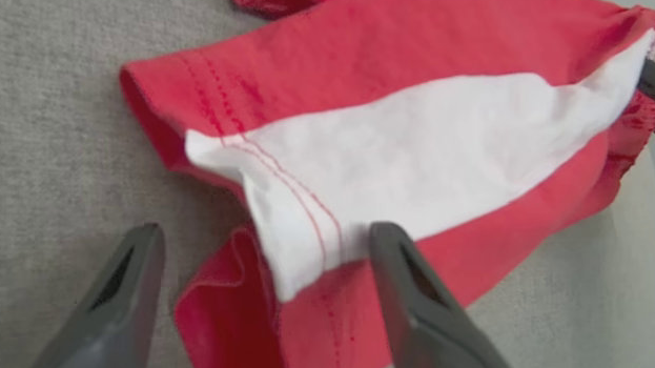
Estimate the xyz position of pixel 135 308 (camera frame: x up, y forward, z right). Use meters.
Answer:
(-0.020, 0.080, -0.031)

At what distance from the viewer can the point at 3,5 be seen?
104mm

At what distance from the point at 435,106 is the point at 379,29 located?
27mm

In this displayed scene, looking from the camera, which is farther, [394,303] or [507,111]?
[507,111]

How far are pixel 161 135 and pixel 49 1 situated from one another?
0.127 ft

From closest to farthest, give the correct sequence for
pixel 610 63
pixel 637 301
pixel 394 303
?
pixel 394 303 < pixel 610 63 < pixel 637 301

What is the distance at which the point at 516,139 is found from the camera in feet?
0.522

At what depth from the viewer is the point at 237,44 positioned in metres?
0.129

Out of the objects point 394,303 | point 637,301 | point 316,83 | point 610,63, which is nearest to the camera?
point 394,303

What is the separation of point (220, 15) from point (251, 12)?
12mm

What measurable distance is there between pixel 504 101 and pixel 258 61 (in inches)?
3.03

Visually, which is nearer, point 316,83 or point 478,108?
point 316,83

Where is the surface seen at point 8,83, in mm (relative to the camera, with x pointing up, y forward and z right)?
(21, 102, -66)

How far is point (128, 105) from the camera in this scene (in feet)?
0.395

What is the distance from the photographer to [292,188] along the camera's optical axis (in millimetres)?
104

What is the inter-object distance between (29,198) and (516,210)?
0.411ft

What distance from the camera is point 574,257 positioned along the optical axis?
0.319 meters

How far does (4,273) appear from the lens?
95 mm

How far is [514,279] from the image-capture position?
10.06 inches

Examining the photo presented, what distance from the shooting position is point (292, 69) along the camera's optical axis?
13.0cm

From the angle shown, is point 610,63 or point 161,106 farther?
point 610,63

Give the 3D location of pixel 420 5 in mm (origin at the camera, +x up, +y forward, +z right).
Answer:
(52, 156, 27)

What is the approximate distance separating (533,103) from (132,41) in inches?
4.81
